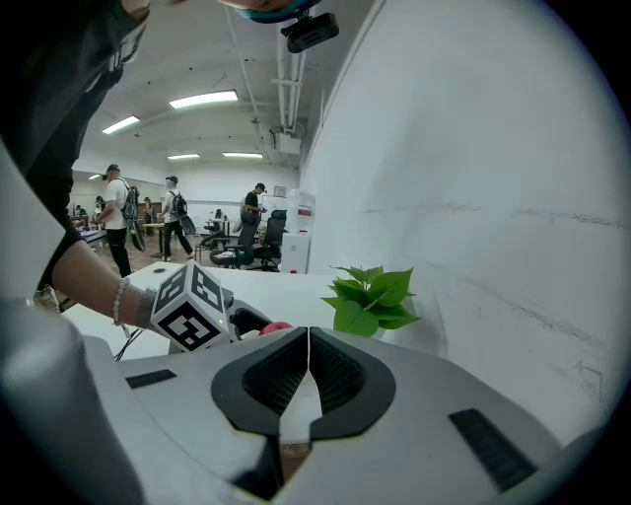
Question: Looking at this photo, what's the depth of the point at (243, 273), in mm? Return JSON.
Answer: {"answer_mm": 635}

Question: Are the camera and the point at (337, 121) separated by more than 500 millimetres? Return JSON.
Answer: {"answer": true}

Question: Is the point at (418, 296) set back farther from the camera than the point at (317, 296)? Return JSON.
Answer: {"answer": false}

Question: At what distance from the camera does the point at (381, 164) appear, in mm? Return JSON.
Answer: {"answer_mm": 395}

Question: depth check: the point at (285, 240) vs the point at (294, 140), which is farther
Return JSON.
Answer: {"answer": "point at (294, 140)"}

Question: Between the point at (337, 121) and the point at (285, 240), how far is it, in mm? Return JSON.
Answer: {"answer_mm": 1150}

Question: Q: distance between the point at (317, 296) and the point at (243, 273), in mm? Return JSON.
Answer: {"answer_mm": 363}

